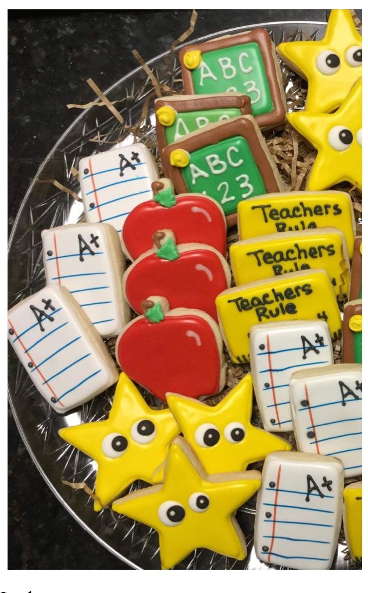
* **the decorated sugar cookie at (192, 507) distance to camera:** 610 millimeters.
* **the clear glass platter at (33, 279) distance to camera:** 685 millimeters.
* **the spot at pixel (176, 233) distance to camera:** 632 millimeters.
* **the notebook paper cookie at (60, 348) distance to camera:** 641 millimeters.
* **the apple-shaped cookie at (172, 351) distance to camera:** 626 millimeters.
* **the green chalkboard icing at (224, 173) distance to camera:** 627 millimeters.
